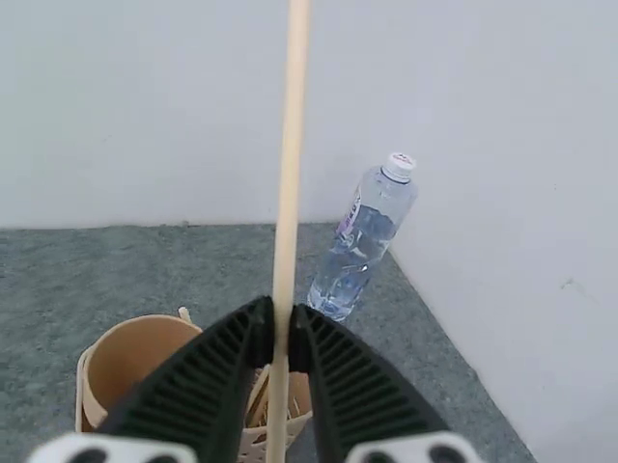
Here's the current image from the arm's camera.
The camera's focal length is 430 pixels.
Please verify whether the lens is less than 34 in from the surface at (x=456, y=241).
yes

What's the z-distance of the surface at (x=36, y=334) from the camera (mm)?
429

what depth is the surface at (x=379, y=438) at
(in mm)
81

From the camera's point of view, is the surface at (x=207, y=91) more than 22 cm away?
yes

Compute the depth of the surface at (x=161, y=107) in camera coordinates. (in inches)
20

